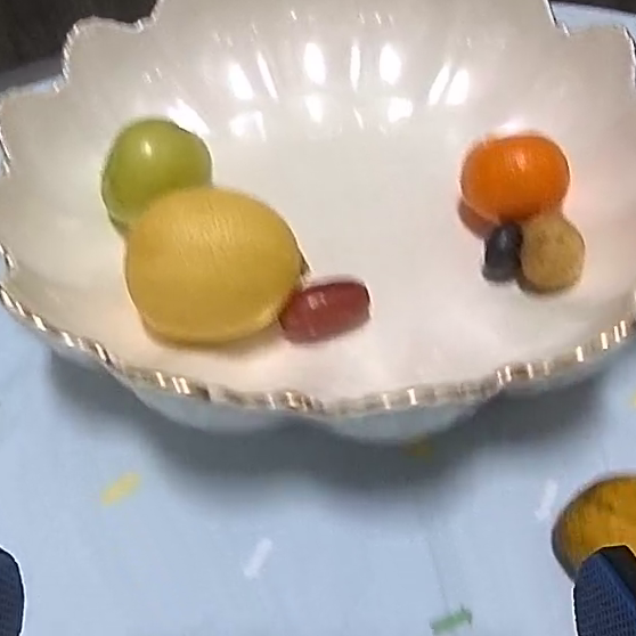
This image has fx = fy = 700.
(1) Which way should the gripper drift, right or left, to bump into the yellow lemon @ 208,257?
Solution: left
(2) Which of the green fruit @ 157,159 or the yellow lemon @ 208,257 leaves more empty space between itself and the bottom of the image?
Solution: the green fruit
